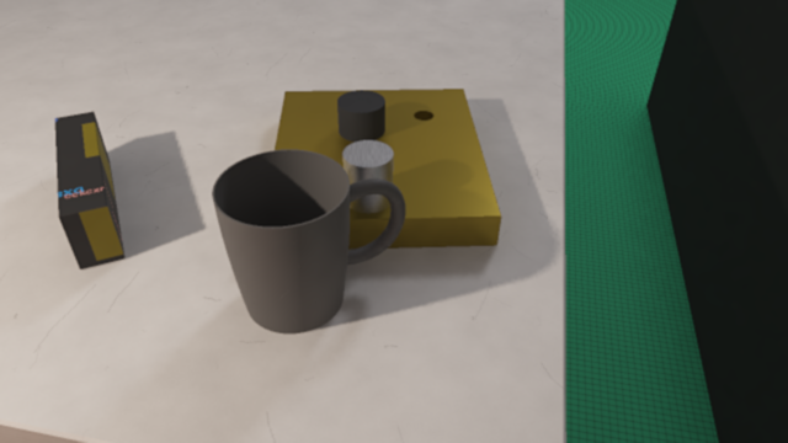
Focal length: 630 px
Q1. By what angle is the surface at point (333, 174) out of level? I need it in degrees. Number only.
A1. 89

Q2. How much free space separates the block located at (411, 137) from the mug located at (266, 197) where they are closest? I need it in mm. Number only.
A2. 12

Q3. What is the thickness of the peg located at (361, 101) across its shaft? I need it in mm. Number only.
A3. 40

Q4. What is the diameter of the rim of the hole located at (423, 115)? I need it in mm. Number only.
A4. 18

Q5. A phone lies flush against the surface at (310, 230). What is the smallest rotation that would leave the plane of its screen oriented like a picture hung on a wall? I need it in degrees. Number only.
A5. 1

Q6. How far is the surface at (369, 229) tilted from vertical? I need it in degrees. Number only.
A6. 0

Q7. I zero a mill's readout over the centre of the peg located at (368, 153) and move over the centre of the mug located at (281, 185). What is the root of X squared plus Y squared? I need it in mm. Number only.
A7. 88

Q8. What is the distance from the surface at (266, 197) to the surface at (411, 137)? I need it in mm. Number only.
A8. 166

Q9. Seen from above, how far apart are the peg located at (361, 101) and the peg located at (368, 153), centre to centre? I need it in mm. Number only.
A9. 99

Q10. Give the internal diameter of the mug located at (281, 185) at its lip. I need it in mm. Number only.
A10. 77

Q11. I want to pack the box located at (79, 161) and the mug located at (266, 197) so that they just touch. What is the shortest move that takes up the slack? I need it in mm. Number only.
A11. 93

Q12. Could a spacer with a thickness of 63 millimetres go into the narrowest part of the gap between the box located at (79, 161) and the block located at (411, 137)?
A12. Yep

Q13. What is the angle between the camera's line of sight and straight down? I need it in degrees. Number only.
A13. 51

